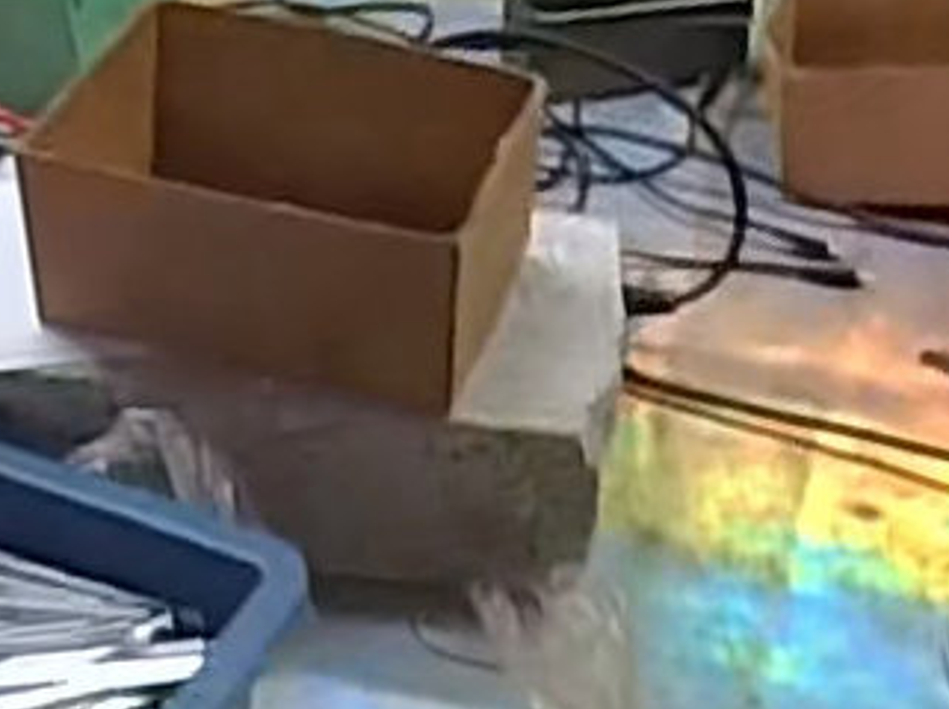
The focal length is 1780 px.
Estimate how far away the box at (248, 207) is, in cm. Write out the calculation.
Opposite edges: (27, 136), (526, 254)
True size ≈ 17.9 cm
Size in pixels = √((526 − 27)² + (254 − 136)²) = 513 px
Depth = focal length × true size / size in pixels = 1780 × 17.9 / 513 = 62.1 cm
